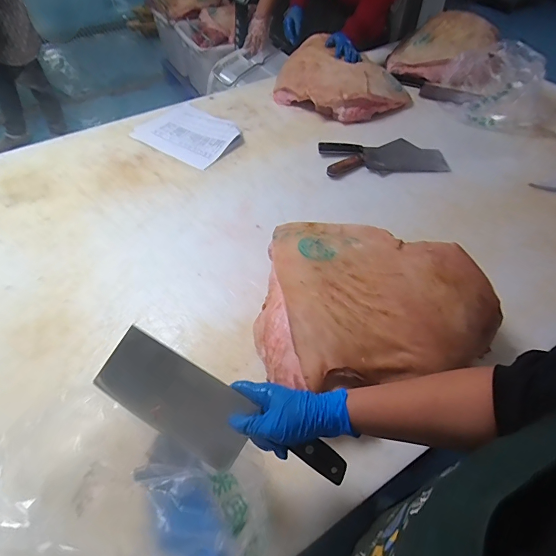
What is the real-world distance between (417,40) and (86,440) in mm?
1854

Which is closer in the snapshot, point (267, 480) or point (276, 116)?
point (267, 480)

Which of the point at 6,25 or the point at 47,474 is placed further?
the point at 6,25

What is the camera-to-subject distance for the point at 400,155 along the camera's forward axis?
108.7 cm

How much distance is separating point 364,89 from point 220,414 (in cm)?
114.3

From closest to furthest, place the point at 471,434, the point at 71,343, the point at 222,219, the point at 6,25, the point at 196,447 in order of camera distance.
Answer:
1. the point at 471,434
2. the point at 196,447
3. the point at 71,343
4. the point at 222,219
5. the point at 6,25

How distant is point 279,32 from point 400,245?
181.8 cm

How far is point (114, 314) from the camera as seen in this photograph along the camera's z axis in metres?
0.747

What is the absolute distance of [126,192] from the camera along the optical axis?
994 millimetres

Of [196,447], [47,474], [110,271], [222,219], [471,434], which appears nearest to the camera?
[471,434]

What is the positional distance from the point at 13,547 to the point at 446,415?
1.491ft

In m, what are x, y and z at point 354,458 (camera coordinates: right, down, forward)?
(0.115, 0.272, 0.575)

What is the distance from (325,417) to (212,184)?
756 millimetres

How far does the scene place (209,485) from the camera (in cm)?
39.9

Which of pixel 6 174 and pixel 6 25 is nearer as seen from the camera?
pixel 6 174

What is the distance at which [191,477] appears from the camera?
1.324 ft

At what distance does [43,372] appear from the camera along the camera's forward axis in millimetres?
646

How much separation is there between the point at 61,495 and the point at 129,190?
728mm

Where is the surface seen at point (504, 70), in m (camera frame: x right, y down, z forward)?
(0.861, -0.790, 1.454)

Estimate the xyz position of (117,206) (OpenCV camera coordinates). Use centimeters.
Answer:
(-40.0, -17.8, 95.4)

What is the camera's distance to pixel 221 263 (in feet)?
2.742

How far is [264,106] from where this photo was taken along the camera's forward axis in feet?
4.363

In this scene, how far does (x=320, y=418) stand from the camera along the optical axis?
0.415 m
